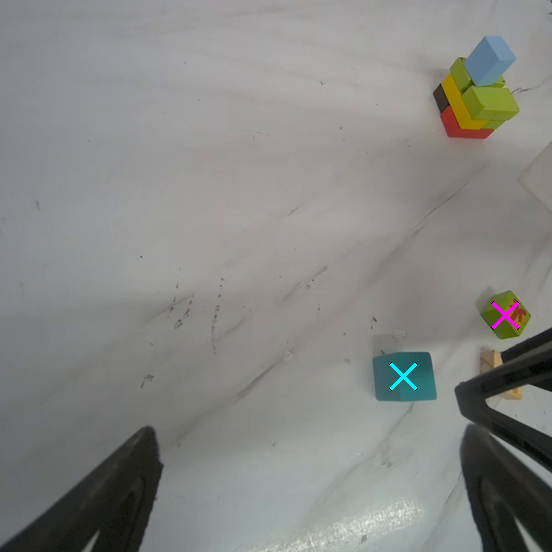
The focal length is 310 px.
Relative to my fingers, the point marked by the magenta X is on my right.
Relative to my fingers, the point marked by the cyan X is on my right.
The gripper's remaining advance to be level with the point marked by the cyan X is 9.3 cm.
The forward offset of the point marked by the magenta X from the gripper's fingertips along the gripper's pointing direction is 16.2 cm.
